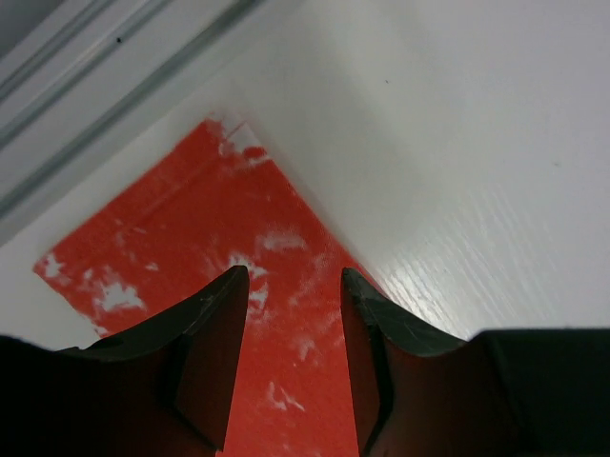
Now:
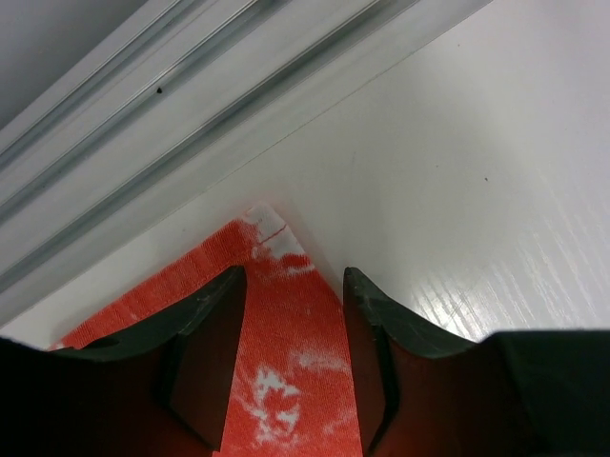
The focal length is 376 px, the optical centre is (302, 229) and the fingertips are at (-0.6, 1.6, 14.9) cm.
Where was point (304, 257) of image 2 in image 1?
[261, 148]
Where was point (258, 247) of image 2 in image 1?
[224, 143]
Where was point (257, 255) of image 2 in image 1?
[223, 152]
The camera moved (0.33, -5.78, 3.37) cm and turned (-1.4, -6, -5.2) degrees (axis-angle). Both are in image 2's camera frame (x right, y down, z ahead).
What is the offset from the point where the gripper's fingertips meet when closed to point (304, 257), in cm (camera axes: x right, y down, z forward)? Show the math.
In image 1: (261, 148)
Lens distortion: small
Corrected for the turn = (261, 148) rotated by (1.4, 6, 5.2) degrees = (308, 137)
Parallax in y = 137 − 257 = -120 px
Pixels from centre = 137 − 229 = -92 px
Depth = (focal length × move down − pixels from centre × move ahead) ÷ parallax = (376 × (-5.78) − (-92) × 3.37) ÷ (-120) = (-2173.28 − (-310.04)) ÷ (-120) = -1863.24 ÷ (-120) = 15.5 cm
Right of the camera = (x − centre x) × depth ÷ focal length = (304 − 302) × 15.5 ÷ 376 = 0.1 cm
Down from the camera = (y − centre y) × depth ÷ focal length = (257 − 229) × 15.5 ÷ 376 = 1.2 cm
Offset = (right, down, depth) − fingertips = (0.1, 1.2, 15.5) − (-0.6, 1.6, 14.9) = (0.7, -0.4, 0.6) cm
Is that point where the fingertips would close? maybe
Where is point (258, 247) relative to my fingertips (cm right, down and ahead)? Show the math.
In image 1: (224, 143)
Lens distortion: small
Corrected for the turn = (224, 143) rotated by (1.4, 6, 5.2) degrees = (272, 130)
Parallax in y = 130 − 247 = -117 px
Pixels from centre = 130 − 229 = -99 px
Depth = (focal length × move down − pixels from centre × move ahead) ÷ parallax = (376 × (-5.78) − (-99) × 3.37) ÷ (-117) = (-2173.28 − (-333.63)) ÷ (-117) = -1839.65 ÷ (-117) = 15.7 cm
Right of the camera = (x − centre x) × depth ÷ focal length = (258 − 302) × 15.7 ÷ 376 = -1.8 cm
Down from the camera = (y − centre y) × depth ÷ focal length = (247 − 229) × 15.7 ÷ 376 = 0.8 cm
Offset = (right, down, depth) − fingertips = (-1.8, 0.8, 15.7) − (-0.6, 1.6, 14.9) = (-1.2, -0.8, 0.8) cm
Is that point where the fingertips would close? maybe
